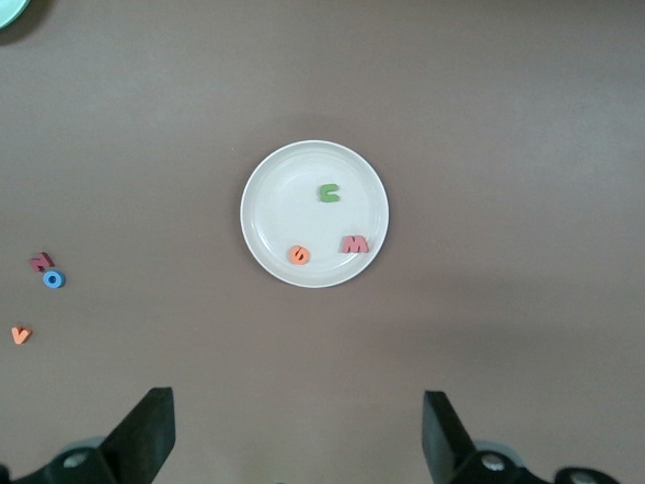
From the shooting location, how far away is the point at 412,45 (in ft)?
1.81

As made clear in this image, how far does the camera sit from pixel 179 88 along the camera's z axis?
562 millimetres

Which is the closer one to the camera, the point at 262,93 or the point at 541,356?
the point at 262,93

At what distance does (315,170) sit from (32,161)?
15.18 inches

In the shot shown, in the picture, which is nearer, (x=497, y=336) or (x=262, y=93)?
(x=262, y=93)

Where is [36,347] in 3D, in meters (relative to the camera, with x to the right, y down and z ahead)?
(-0.422, 0.156, 0.626)

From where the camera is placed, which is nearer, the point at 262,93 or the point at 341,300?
the point at 262,93

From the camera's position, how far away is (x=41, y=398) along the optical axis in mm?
641

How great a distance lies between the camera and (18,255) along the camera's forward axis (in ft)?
1.97

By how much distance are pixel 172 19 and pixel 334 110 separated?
238mm

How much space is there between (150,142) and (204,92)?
10.0 centimetres

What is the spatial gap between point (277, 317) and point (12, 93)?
462 mm

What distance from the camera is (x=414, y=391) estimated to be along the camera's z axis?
0.64 meters

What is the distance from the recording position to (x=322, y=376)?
635 millimetres

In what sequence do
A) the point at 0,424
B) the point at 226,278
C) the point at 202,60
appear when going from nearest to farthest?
the point at 202,60, the point at 226,278, the point at 0,424

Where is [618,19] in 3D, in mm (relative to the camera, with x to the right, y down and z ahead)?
(389, -293, 548)

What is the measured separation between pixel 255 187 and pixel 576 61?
18.12 inches

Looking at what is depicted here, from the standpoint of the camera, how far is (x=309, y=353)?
0.63 m

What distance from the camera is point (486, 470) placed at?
0.327 feet

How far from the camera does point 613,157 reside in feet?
1.90

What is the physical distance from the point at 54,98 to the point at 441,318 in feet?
2.01

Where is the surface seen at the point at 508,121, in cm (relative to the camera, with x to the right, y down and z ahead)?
(25.3, -16.5, 57.0)

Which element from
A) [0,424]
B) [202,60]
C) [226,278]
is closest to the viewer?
[202,60]
